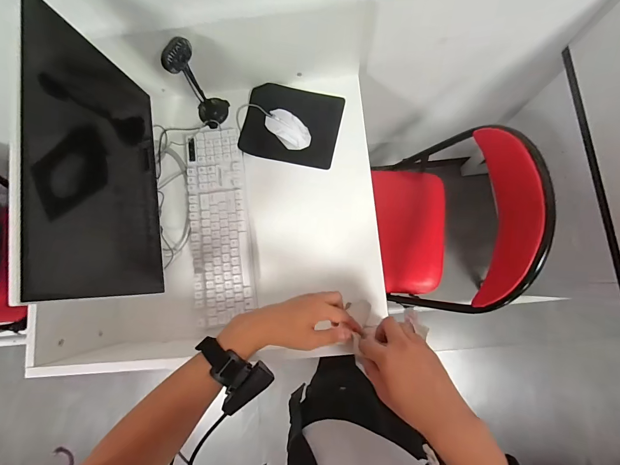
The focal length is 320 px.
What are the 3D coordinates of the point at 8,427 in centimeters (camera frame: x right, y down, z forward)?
(-107.1, 69.2, 114.6)

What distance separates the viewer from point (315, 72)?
0.712 m

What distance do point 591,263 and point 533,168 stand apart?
3.107 ft

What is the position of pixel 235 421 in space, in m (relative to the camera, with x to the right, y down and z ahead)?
(-0.288, 0.726, 1.242)

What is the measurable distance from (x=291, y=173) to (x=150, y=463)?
1.780 feet

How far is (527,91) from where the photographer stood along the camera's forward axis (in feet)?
2.891

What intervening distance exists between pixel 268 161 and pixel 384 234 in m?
0.464

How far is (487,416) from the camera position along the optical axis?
4.465 feet

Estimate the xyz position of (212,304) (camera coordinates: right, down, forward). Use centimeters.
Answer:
(-19.9, 14.7, 65.7)

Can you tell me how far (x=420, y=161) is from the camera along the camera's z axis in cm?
96.5

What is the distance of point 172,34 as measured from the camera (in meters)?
0.555

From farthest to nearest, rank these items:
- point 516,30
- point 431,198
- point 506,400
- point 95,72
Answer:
1. point 506,400
2. point 431,198
3. point 516,30
4. point 95,72

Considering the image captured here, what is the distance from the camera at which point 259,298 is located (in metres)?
0.690

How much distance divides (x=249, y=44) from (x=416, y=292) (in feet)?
2.603

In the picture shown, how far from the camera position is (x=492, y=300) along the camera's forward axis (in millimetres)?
688

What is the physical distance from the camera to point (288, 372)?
1.288m

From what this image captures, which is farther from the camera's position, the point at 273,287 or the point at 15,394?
the point at 15,394

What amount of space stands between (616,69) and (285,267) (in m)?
0.744

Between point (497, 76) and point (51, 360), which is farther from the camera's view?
point (497, 76)

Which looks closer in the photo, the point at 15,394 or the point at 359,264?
the point at 359,264

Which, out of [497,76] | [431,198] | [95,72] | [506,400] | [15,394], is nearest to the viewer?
[95,72]

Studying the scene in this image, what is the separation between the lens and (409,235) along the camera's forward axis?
3.263 feet

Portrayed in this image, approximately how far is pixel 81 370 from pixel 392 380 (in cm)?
45.3
